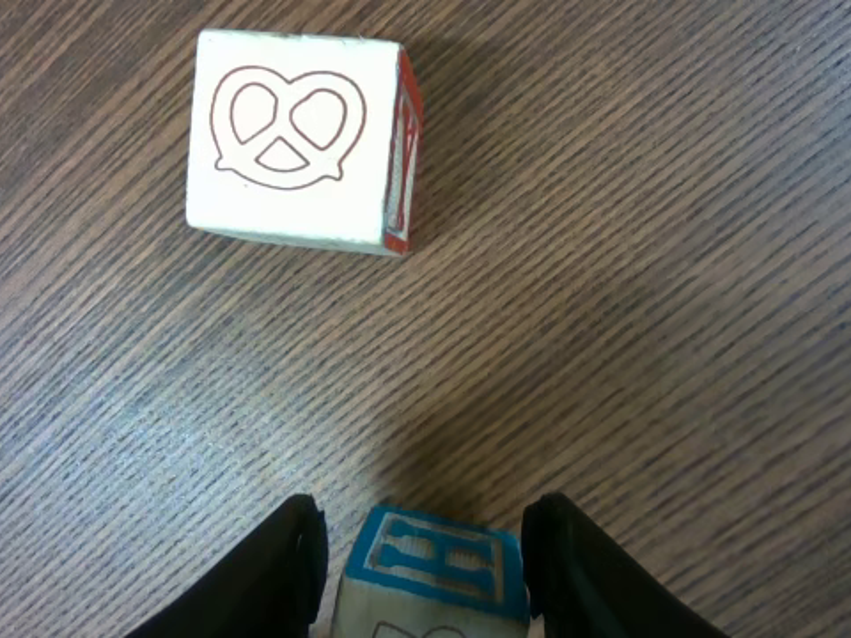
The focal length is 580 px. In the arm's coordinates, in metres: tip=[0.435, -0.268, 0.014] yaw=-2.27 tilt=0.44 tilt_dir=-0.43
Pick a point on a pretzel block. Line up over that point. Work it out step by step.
Pretzel block: pixel (307, 108)
Spot straight below the gripper: (440, 483)
Gap right in the picture ~ -0.016 m
Gap up in the picture ~ 0.065 m
Picture right, in the arm's axes = (cos(yaw), sin(yaw)) = (cos(-2.27), sin(-2.27)) = (-0.644, -0.765)
Picture up, in the arm's axes = (-sin(yaw), cos(yaw)) = (0.765, -0.644)
Move = gap right * picture right + gap up * picture up = -0.016 * (-0.644, -0.765) + 0.065 * (0.765, -0.644) = (0.060, -0.030) m
Target = tip + move = (0.435, -0.268) + (0.060, -0.030) = (0.495, -0.298) m
Distance to move = sqrt(0.060**2 + (-0.030)**2) = 0.067 m
Lined up before moving (within 0.02 m)? 0.067 >= 0.02, so no
